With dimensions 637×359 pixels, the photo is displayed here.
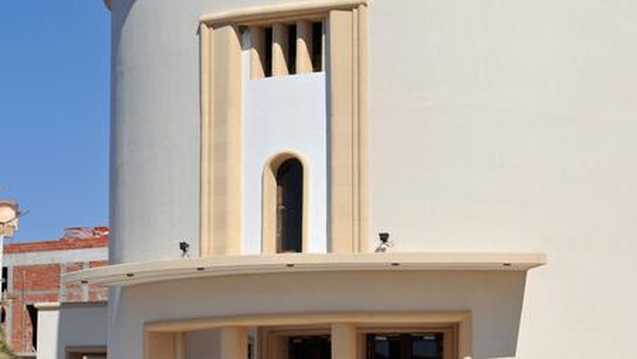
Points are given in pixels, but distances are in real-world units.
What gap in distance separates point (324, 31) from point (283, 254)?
440cm

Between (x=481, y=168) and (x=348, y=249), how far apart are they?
8.92 feet

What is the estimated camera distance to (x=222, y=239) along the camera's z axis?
29.5 meters

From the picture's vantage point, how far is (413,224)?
2811 cm

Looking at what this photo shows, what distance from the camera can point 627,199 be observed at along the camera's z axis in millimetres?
28610

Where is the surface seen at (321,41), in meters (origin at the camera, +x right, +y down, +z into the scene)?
(0.05, -2.53, 29.66)

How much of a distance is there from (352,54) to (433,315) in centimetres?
482

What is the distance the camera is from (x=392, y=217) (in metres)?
28.2

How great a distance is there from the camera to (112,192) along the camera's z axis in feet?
107

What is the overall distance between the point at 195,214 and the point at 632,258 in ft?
26.3

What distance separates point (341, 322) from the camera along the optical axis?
28.1 meters

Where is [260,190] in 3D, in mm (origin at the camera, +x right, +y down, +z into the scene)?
(-1060, 207, 29502)

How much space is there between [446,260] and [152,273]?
5450mm

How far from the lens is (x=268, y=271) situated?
28081 mm

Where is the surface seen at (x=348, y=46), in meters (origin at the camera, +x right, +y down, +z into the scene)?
(0.53, -2.37, 28.69)

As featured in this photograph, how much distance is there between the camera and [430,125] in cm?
2816

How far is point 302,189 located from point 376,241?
1840mm

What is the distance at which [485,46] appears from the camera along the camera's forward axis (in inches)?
1113
